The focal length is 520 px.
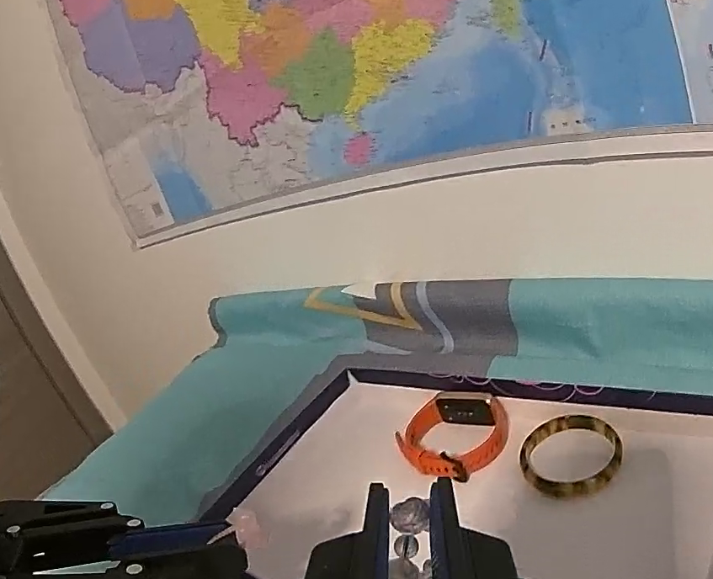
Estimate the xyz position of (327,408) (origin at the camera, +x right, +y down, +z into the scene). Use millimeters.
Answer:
(-24, 93, 398)

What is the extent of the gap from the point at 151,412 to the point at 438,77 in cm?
46.3

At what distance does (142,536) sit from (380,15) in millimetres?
387

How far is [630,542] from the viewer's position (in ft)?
0.68

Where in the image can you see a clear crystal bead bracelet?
(407, 550)

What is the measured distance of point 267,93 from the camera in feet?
1.58

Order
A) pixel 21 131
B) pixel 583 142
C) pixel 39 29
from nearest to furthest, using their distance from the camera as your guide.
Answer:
pixel 583 142
pixel 39 29
pixel 21 131

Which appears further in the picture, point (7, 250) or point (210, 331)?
point (7, 250)

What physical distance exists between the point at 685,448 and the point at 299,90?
42.5 cm

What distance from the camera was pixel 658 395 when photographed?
9.98 inches

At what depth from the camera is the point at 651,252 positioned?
332mm

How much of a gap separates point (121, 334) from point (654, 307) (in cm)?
105.5

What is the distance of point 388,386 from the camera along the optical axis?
0.39 m

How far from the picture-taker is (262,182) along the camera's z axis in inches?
21.77

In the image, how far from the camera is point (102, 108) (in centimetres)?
67.8

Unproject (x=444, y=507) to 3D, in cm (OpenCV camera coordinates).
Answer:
(1.9, 4.7, 10.3)

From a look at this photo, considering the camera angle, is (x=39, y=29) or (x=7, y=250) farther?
(x=7, y=250)

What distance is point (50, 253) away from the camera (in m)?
1.14
